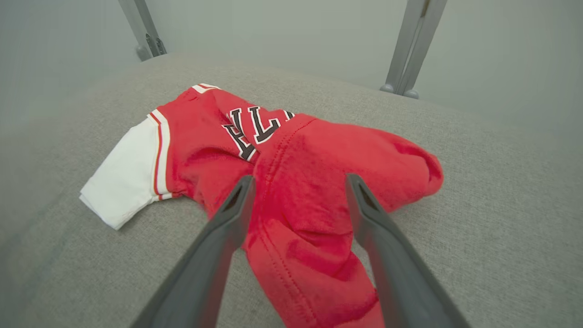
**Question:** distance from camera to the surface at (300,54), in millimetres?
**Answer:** 695 millimetres

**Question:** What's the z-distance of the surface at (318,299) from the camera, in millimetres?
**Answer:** 126 millimetres

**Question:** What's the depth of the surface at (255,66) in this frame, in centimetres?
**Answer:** 42.9 centimetres

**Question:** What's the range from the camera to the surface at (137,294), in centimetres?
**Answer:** 17.2 centimetres

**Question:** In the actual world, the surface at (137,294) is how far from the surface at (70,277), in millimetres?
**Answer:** 71 millimetres

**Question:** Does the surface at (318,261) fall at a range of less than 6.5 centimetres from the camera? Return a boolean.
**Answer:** false

